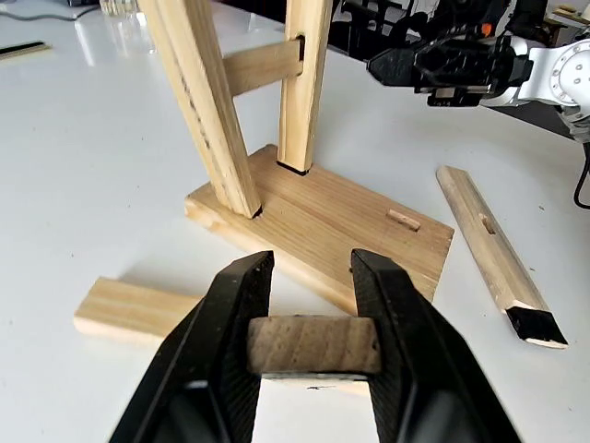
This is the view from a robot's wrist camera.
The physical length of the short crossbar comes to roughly 3.1 centimeters.
